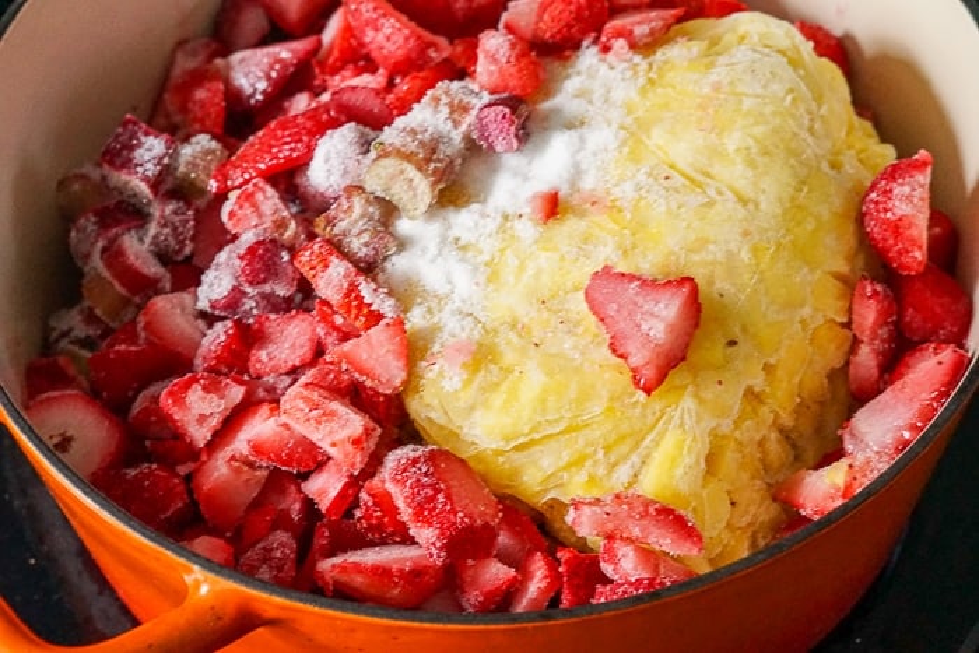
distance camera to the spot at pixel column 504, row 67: 493 mm
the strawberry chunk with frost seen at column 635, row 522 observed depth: 436 mm
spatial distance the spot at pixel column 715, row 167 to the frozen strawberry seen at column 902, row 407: 79 mm
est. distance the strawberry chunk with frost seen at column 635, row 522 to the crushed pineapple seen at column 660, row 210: 84 mm
